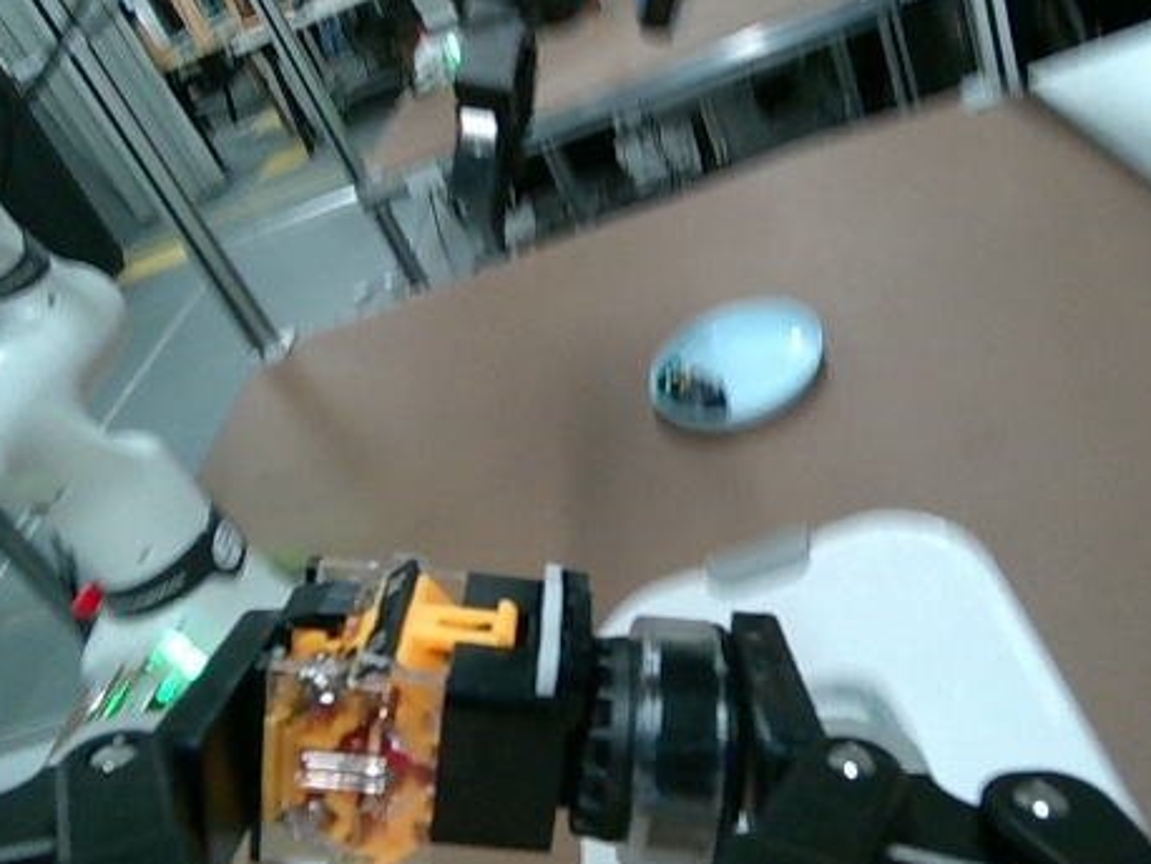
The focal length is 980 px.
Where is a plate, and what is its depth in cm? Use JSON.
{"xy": [730, 372], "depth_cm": 98.8}
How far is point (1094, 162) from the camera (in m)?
1.071
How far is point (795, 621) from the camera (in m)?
0.534
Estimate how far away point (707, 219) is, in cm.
130.8
